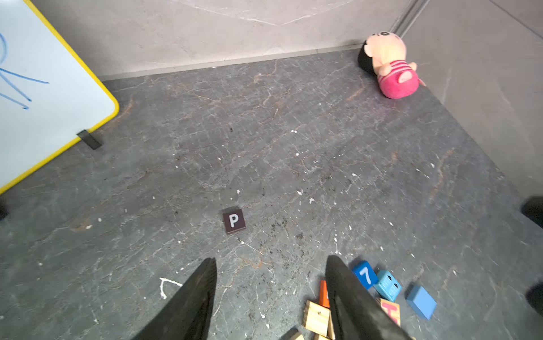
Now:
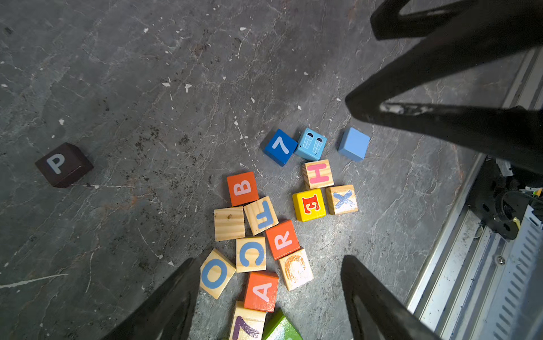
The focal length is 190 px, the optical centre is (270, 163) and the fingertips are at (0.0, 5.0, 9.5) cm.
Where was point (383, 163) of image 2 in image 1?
[443, 331]
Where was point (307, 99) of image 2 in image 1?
[388, 244]
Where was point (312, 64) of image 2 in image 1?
[397, 219]
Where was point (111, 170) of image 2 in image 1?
[253, 235]
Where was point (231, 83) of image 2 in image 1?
[338, 209]
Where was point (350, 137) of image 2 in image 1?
[420, 294]
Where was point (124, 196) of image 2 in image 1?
[255, 257]
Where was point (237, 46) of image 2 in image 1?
[348, 185]
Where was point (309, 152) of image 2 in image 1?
[386, 291]
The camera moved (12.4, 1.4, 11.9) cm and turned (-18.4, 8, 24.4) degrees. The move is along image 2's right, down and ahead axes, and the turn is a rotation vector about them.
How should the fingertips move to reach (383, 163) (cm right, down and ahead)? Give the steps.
Same point in image 1: (443, 331)
Lens distortion: small, but non-square pixels can throw off triangulation
Depth ≈ 25.4 cm
Right of the camera = (x − centre x) × depth / focal length = (383 − 270) × 25.4 / 190 = 15.1 cm
Down from the camera = (y − centre y) × depth / focal length = (163 − 163) × 25.4 / 190 = 0.0 cm
Offset = (right, down, depth) − fingertips = (15.1, 0.0, 25.4) − (0.0, 5.0, 9.5) = (15.1, -5.0, 15.9) cm
Would the fingertips close on that exact spot? no
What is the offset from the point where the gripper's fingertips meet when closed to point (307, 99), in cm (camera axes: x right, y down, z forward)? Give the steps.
Same point in image 1: (388, 244)
Lens distortion: small
Corrected for the turn = (388, 244) rotated by (18.4, -8, -24.4) degrees = (359, 134)
Disparity in x = 359 − 307 = 52 px
Pixels from centre = 359 − 270 = 89 px
Depth = (focal length × move right − pixels from centre × move ahead) / disparity = (190 × 12.4 − 89 × 11.9) / 52 = (2356 − 1059.1) / 52 = 1296.9 / 52 = 24.9 cm
Right of the camera ≈ 4.8 cm
Down from the camera ≈ -7.8 cm
Offset = (right, down, depth) − fingertips = (4.8, -7.8, 24.9) − (0.0, 5.0, 9.5) = (4.8, -12.8, 15.4) cm
Would the fingertips close on that exact spot? no
